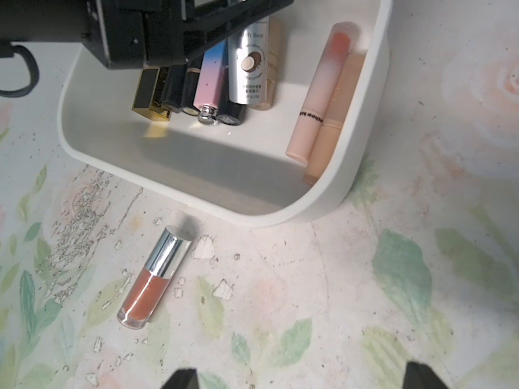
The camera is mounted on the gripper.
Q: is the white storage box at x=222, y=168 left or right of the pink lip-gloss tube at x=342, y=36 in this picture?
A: left
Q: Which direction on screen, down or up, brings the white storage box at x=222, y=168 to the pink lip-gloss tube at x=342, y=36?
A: up
